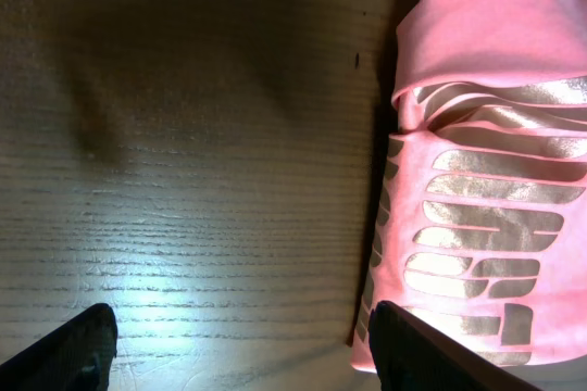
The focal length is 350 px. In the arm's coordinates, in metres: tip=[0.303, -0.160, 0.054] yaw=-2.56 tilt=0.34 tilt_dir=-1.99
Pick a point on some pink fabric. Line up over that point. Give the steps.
Pink fabric: pixel (496, 43)
Going straight down, the gripper lands at: (199, 233)
Gap right in the image: about 0.120 m
Gap up in the image: about 0.081 m
Image right, in the arm's axes = (cos(yaw), sin(yaw)) = (cos(-2.56), sin(-2.56)) = (-0.836, -0.549)
Image up, in the arm's axes = (-sin(yaw), cos(yaw)) = (0.549, -0.836)
Move = gap right * image right + gap up * image up = 0.120 * (-0.836, -0.549) + 0.081 * (0.549, -0.836) = (-0.056, -0.134) m
Target = tip + move = (0.303, -0.160) + (-0.056, -0.134) = (0.247, -0.294) m
Distance to move = sqrt((-0.056)^2 + (-0.134)^2) = 0.145 m
Lined up already (within 0.02 m)? 0.145 >= 0.02, so no
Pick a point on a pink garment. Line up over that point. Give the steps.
Pink garment: pixel (478, 262)
Going straight down, the gripper lands at: (199, 233)
Gap right in the image: about 0.151 m
Gap up in the image: about -0.027 m
Image right, in the arm's axes = (cos(yaw), sin(yaw)) = (cos(-2.56), sin(-2.56)) = (-0.836, -0.549)
Image up, in the arm's axes = (-sin(yaw), cos(yaw)) = (0.549, -0.836)
Move = gap right * image right + gap up * image up = 0.151 * (-0.836, -0.549) + (-0.027) * (0.549, -0.836) = (-0.141, -0.060) m
Target = tip + move = (0.303, -0.160) + (-0.141, -0.060) = (0.162, -0.220) m
Distance to move = sqrt((-0.141)^2 + (-0.060)^2) = 0.153 m
Lined up already (within 0.02 m)? 0.153 >= 0.02, so no
